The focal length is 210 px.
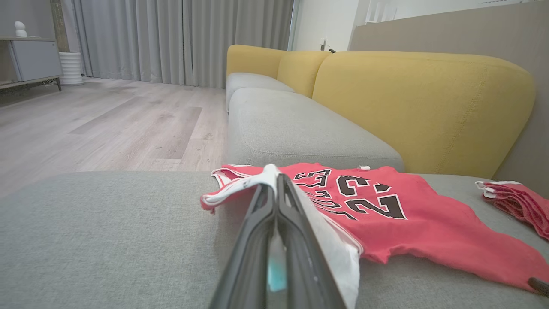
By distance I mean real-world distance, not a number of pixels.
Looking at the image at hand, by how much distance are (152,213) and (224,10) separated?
353.4 cm

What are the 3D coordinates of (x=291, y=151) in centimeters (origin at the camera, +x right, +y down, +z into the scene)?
(4.9, -3.4, 58.7)

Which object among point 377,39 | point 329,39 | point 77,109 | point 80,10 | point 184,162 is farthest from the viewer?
point 80,10

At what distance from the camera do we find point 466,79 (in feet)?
1.911

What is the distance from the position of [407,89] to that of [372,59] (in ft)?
1.025

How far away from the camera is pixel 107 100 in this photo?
1.942 meters

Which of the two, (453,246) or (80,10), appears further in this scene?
(80,10)

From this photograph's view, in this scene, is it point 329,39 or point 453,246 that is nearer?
point 453,246

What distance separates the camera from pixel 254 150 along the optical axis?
580 mm

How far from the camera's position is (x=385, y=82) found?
86.9 cm

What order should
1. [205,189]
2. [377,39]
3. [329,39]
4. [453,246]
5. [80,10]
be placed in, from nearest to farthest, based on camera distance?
1. [453,246]
2. [205,189]
3. [377,39]
4. [329,39]
5. [80,10]

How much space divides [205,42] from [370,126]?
3.034m

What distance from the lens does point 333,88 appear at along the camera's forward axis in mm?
1282

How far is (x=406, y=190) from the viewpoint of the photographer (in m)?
0.349

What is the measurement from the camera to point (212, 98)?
261.1 cm

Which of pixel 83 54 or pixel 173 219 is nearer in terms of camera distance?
pixel 173 219

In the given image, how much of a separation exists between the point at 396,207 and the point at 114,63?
3.884m

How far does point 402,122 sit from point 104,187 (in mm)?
882

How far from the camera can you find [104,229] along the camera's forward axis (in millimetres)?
222

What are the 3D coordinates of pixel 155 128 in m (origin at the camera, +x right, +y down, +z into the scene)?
(-0.852, -0.256, 1.490)

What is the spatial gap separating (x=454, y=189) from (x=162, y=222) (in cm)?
52.7

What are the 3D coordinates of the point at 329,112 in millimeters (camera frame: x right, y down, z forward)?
(267, -249, 1021)

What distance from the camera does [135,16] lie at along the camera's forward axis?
2.725 m
